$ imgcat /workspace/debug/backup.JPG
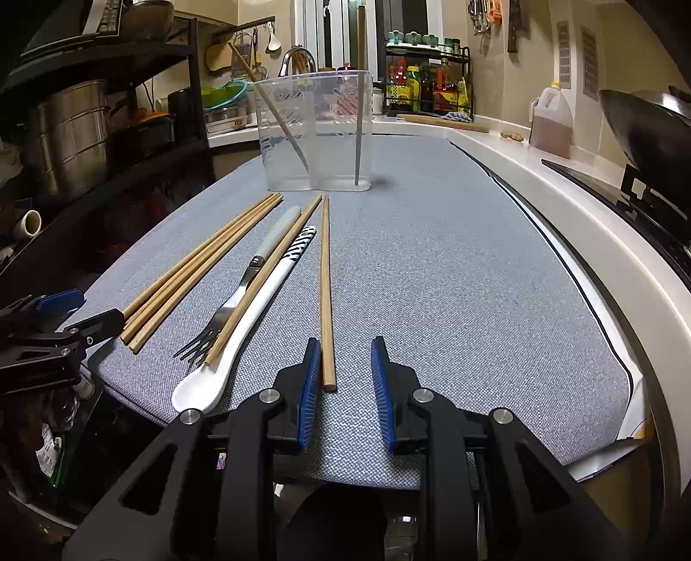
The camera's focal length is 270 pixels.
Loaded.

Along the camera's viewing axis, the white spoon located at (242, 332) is 0.133 metres out.
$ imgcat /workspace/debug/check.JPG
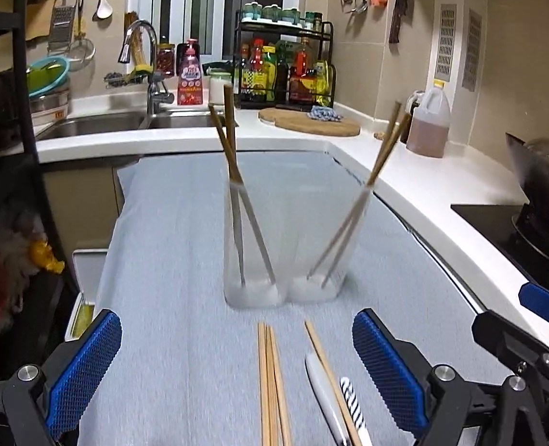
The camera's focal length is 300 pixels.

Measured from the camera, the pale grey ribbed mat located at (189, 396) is 0.222 metres away.
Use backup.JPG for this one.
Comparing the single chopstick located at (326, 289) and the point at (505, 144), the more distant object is the point at (505, 144).
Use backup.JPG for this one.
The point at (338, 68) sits 0.997 metres from the camera.
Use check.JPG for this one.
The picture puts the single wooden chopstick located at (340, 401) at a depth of 0.230 metres.
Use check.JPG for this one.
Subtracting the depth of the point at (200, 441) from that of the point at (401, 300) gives 0.173 metres.
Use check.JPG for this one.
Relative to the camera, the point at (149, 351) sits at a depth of 0.255 metres.
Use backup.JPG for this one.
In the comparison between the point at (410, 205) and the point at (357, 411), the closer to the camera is the point at (357, 411).
